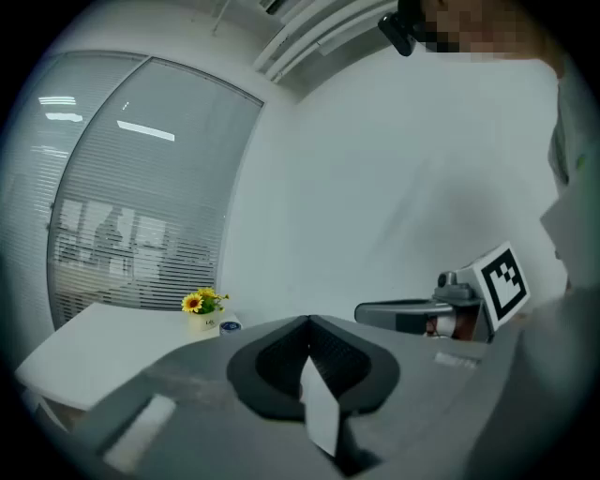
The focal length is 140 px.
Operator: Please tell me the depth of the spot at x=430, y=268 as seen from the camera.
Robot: Its depth is about 31.5 centimeters.
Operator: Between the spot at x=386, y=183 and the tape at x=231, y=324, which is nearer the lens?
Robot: the spot at x=386, y=183
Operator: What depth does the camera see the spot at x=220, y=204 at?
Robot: The depth is 74.9 centimeters.
